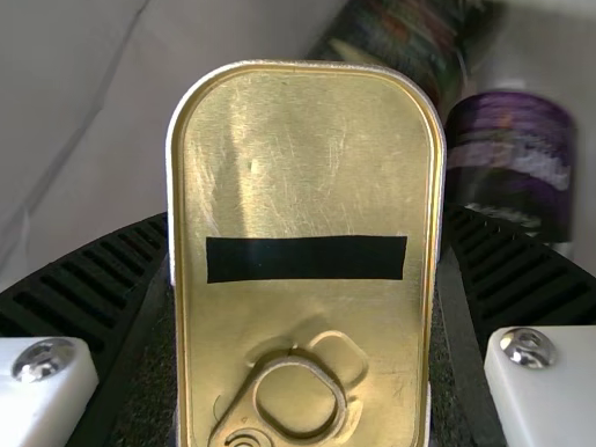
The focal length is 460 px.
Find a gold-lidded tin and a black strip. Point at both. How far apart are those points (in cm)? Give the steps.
Gold-lidded tin: pixel (307, 166), depth ≈ 9.2 cm
Black strip: pixel (235, 259), depth ≈ 9.2 cm
Offset in the image plane ≈ 2.4 cm
Depth offset = 9.2 − 9.2 = 0.0 cm
Total distance = √(offset in the image plane² + depth offset²) = √(2.4² + 0.0²) = 2.4 cm
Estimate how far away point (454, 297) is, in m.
0.083
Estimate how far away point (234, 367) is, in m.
0.093
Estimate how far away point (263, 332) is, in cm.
9.4
